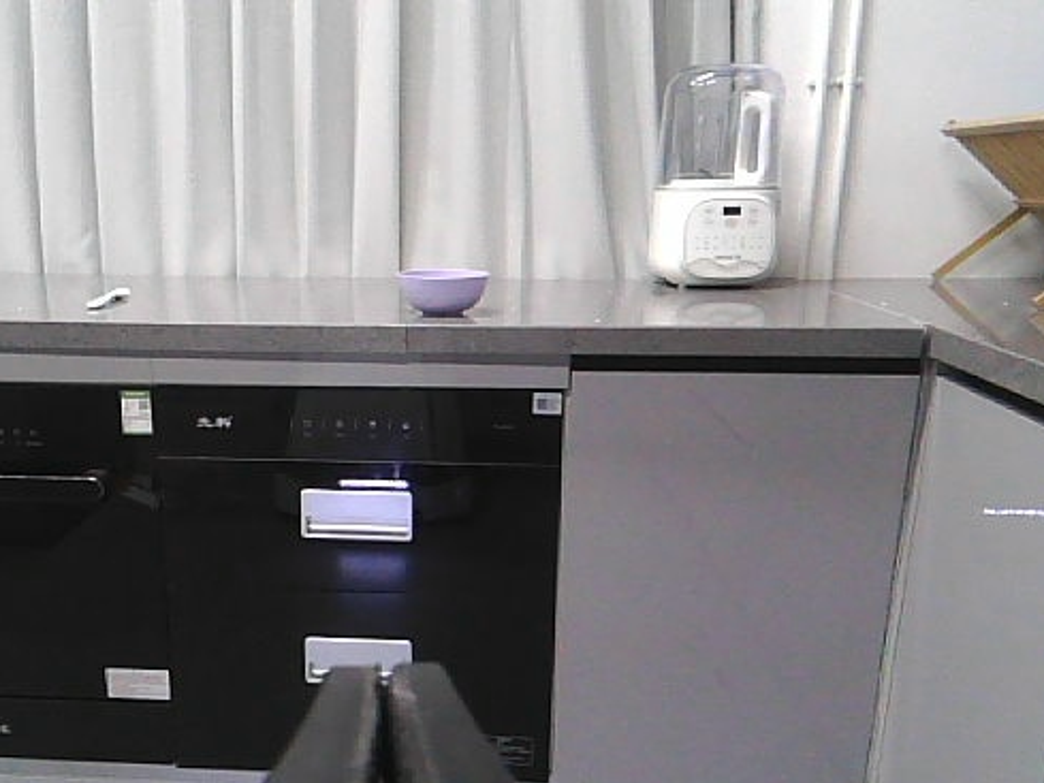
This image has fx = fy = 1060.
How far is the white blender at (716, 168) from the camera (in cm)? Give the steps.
Physical size: about 36.9 cm
Edge pixels: (711, 284), (722, 64)
Apparent size = sqrt((722 - 711)^2 + (284 - 64)^2) = 220 px
Distance = focal length * physical size / apparent size = 1060 * 36.9 / 220 = 177.8 cm
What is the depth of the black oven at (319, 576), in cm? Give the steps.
Physical size: about 57.8 cm
Edge pixels: (167, 571), (553, 585)
Apparent size = sqrt((553 - 167)^2 + (585 - 571)^2) = 386 px
Distance = focal length * physical size / apparent size = 1060 * 57.8 / 386 = 158.7 cm
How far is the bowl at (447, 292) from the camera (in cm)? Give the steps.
Physical size: about 11.2 cm
Edge pixels: (404, 292), (483, 292)
Apparent size = 483 - 404 = 79 px
Distance = focal length * physical size / apparent size = 1060 * 11.2 / 79 = 150.3 cm
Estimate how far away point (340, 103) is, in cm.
199.4
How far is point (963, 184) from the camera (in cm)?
192.3
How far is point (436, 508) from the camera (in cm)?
153.4
